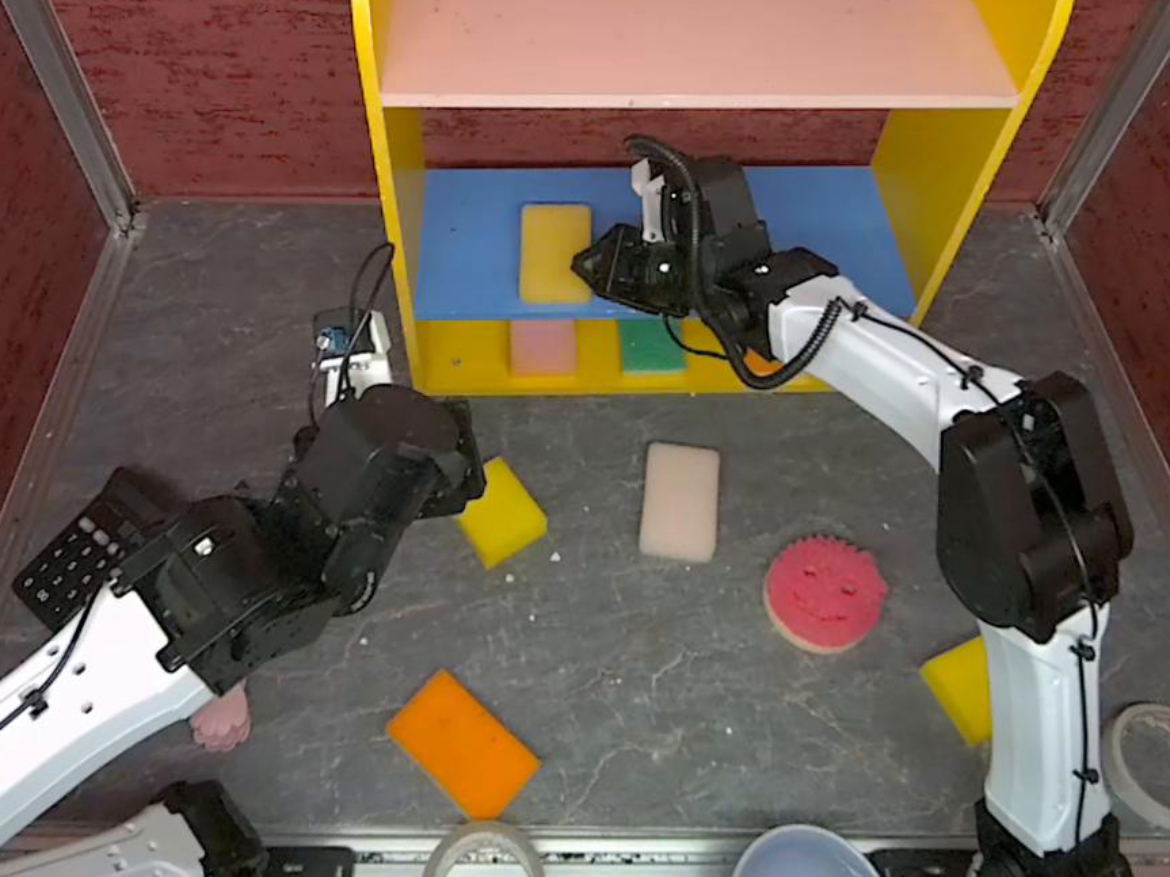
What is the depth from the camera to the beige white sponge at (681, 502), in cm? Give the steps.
True size ≈ 11.8 cm
Edges: (681, 443), (681, 561)
Size in pixels = 561 − 443 = 118 px
Focal length ≈ 980 px
Distance = focal length × true size ÷ size in pixels = 980 × 11.8 ÷ 118 = 98.0 cm
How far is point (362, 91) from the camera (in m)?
0.739
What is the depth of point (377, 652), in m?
0.880
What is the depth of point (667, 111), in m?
1.157
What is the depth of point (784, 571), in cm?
89.3
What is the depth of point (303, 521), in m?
0.515
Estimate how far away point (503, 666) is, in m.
0.874
